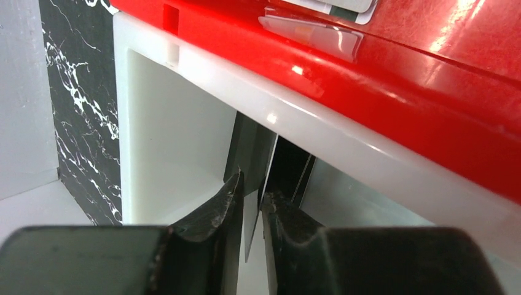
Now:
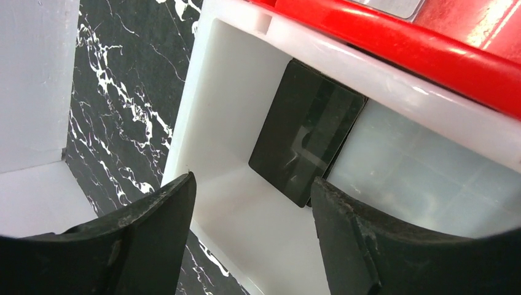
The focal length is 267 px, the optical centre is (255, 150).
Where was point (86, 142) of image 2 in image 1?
[76, 162]
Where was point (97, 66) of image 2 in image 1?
[70, 85]
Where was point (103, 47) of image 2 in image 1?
[71, 65]
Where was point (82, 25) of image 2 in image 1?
[48, 43]
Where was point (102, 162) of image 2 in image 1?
[92, 181]
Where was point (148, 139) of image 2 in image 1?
hidden
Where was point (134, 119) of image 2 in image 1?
[113, 137]
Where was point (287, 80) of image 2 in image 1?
hidden
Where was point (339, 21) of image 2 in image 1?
[247, 50]
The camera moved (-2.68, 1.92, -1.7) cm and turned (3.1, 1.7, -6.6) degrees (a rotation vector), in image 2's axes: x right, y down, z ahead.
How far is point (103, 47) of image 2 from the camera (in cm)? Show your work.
In image 1: (71, 65)
Lens distortion: small
Corrected for the turn = (71, 65) rotated by (-3.1, -1.7, 6.6) degrees = (73, 58)
Shift in x = 73 - 103 = -30 px
Pixels from centre = 73 - 255 = -182 px
Depth = (focal length × move right - pixels from centre × move ahead) / shift = (267 × (-2.68) - (-182) × (-1.7)) / (-30) = (-715.56 - 309.4) / (-30) = -1024.96 / (-30) = 34.2 cm
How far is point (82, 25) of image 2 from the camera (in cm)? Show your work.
In image 1: (48, 43)
Lens distortion: small
Corrected for the turn = (48, 43) rotated by (-3.1, -1.7, 6.6) degrees = (53, 34)
Shift in x = 53 - 82 = -29 px
Pixels from centre = 53 - 255 = -202 px
Depth = (focal length × move right - pixels from centre × move ahead) / shift = (267 × (-2.68) - (-202) × (-1.7)) / (-29) = (-715.56 - 343.4) / (-29) = -1058.96 / (-29) = 36.5 cm
